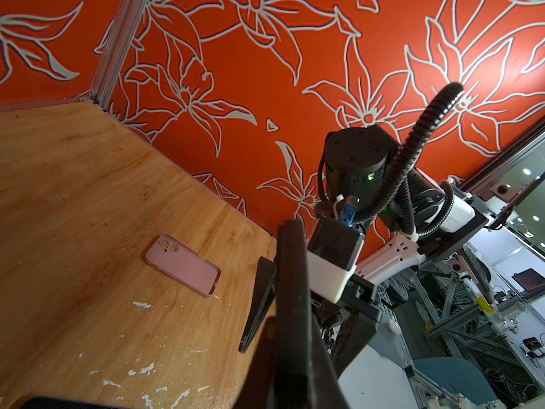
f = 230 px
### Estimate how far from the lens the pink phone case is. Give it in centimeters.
46.3 cm

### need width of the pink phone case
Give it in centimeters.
6.8 cm

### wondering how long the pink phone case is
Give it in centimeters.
15.1 cm

